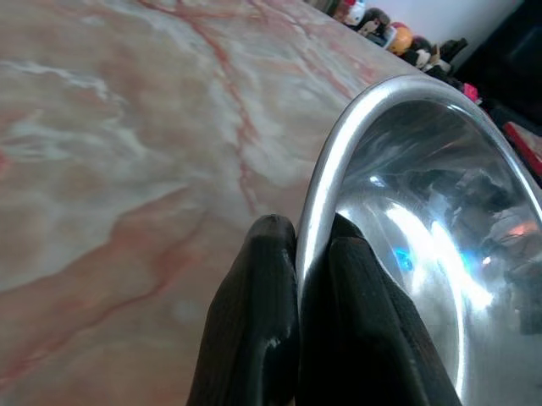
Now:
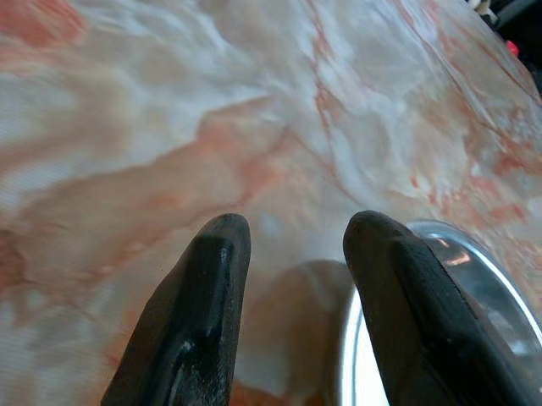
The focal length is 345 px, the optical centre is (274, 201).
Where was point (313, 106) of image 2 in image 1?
[236, 187]
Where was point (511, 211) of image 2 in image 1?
hidden
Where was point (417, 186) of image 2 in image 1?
hidden
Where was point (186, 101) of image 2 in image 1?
[101, 208]
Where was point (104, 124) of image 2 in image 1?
[16, 244]
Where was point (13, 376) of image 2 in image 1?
out of view
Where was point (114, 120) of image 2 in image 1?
[27, 238]
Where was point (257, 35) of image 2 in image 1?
[179, 135]
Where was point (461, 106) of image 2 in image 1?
hidden
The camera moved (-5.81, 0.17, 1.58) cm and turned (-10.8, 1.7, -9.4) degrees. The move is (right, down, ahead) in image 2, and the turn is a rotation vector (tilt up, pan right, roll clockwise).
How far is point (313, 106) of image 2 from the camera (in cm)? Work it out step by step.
Match in image 1: (236, 187)
Lens distortion: small
With the camera's turn undone = (236, 187) rotated by (10.8, -1.7, 9.4) degrees = (233, 114)
Shift in x = 233 - 313 = -80 px
Pixels from centre = 233 - 274 = -41 px
Depth = (focal length * move right - pixels from centre * move ahead) / shift = (345 * (-5.81) - (-41) * 1.58) / (-80) = (-2004.45 - (-64.78)) / (-80) = -1939.67 / (-80) = 24.2 cm
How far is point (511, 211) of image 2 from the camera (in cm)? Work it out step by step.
Match in image 1: hidden, so can't triangulate
Depth ≈ 37.1 cm
